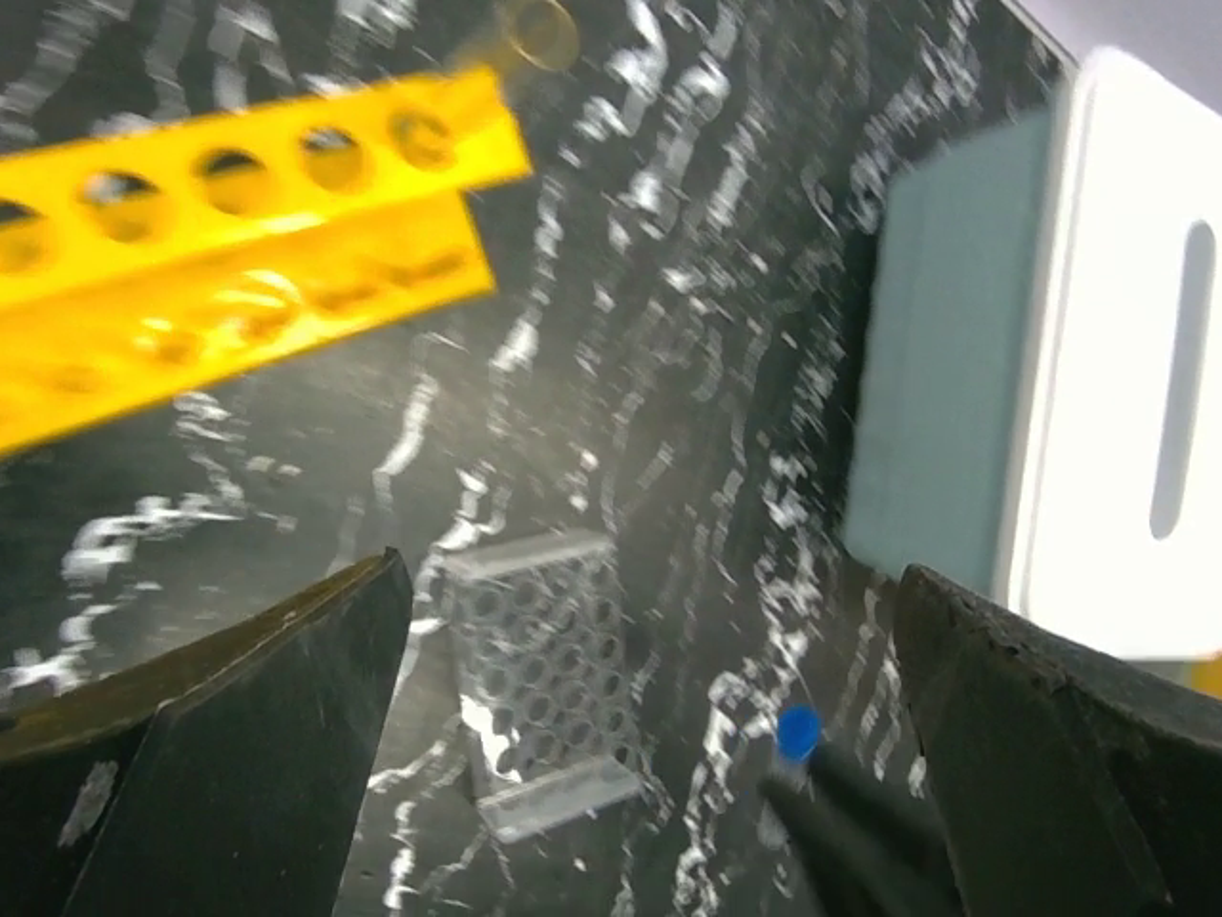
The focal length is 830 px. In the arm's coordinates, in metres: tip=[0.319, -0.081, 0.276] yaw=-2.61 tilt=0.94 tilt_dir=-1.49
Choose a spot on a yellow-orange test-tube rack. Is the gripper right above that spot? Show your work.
Yellow-orange test-tube rack: at (96, 272)
Going straight down, the gripper lands at: (357, 472)
Error right in the picture: about -0.091 m
Error up in the picture: about 0.068 m
Picture right, in the arm's axes = (cos(yaw), sin(yaw)) = (cos(-2.61), sin(-2.61)) = (-0.862, -0.507)
Picture up, in the arm's axes = (-sin(yaw), cos(yaw)) = (0.507, -0.862)
Move = error right * picture right + error up * picture up = -0.091 * (-0.862, -0.507) + 0.068 * (0.507, -0.862) = (0.113, -0.012) m
New position = tip + move = (0.319, -0.081) + (0.113, -0.012) = (0.432, -0.093) m
Length of the move = sqrt(0.113^2 + (-0.012)^2) = 0.114 m
Lined up (within 0.02 m)? 0.114 >= 0.02, so no
